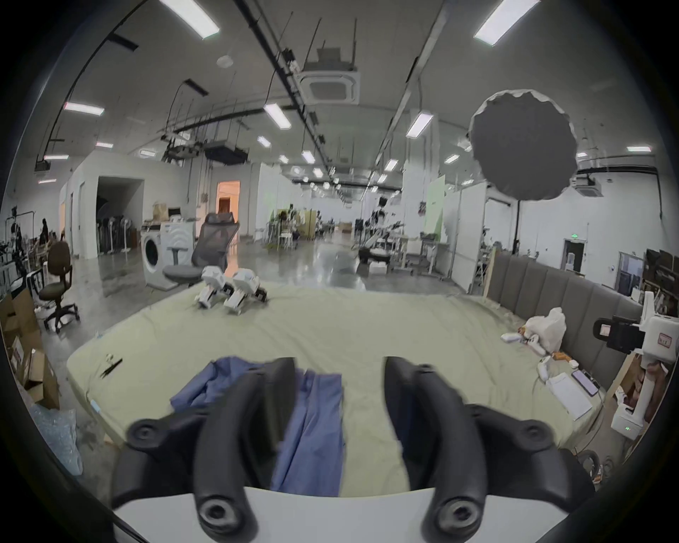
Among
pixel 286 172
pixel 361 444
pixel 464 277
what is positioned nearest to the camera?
pixel 361 444

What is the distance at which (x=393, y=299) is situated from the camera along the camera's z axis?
1107 millimetres

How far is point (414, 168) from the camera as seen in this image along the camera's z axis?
5454 mm

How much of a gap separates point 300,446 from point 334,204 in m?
7.693

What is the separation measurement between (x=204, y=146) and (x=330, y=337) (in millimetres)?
7291

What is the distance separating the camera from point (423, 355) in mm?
601

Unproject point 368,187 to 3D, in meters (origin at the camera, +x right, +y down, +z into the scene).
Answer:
(1.108, -3.246, 7.270)

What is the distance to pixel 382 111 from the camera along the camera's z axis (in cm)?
511.3

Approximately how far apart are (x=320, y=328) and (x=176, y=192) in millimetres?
7570

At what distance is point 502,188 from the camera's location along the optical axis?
3.444ft

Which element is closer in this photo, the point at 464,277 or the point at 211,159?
the point at 464,277

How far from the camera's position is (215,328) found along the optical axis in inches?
25.12

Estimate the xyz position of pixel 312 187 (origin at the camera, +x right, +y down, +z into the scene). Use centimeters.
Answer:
(-106.1, -330.0, 736.1)

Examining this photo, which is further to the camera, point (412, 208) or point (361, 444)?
point (412, 208)

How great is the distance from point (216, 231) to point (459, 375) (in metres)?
2.302

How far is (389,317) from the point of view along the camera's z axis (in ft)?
2.891

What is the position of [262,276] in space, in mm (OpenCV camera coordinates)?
(-1277, 72, 3142)

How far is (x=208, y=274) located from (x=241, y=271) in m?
0.179

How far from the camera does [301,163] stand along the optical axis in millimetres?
7020

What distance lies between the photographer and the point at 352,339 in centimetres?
68.7

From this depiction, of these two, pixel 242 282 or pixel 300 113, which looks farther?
pixel 300 113

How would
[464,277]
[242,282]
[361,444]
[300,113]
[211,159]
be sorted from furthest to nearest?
[211,159] → [300,113] → [464,277] → [242,282] → [361,444]

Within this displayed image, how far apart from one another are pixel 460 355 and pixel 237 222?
2205mm
